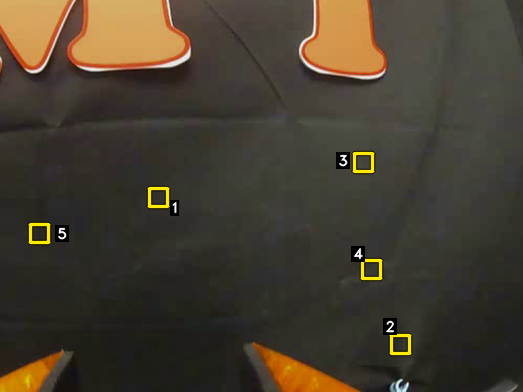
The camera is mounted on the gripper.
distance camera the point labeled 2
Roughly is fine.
78cm
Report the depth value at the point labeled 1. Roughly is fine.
46cm
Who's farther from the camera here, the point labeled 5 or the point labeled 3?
The point labeled 3
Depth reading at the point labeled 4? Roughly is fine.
64cm
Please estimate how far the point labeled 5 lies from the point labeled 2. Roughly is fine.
87cm
